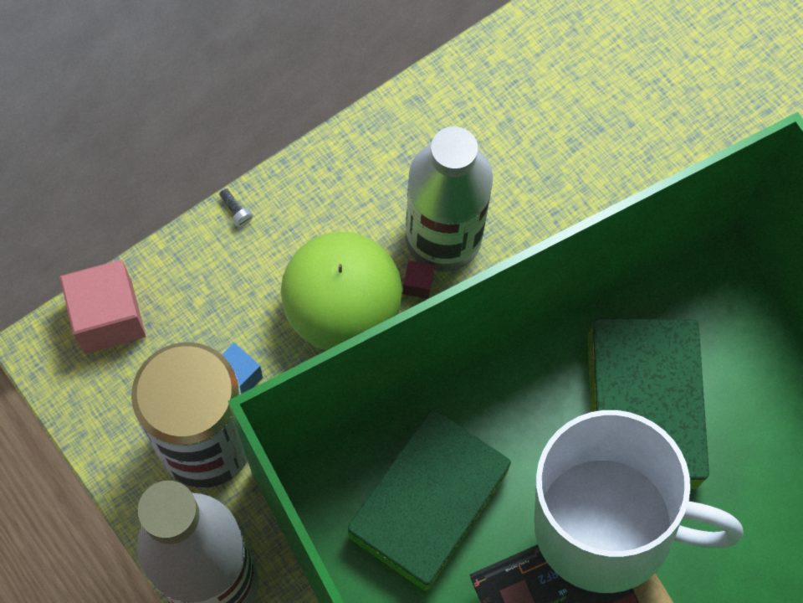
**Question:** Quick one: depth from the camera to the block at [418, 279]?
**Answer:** About 99.9cm.

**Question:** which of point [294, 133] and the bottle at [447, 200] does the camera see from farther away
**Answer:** Point [294, 133].

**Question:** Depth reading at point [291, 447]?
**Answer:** About 94.4cm.

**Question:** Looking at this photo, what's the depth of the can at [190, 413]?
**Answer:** About 85.4cm.

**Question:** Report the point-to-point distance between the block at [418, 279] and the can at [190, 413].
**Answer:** About 21.9cm.

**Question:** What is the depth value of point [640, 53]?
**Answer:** About 109.1cm.

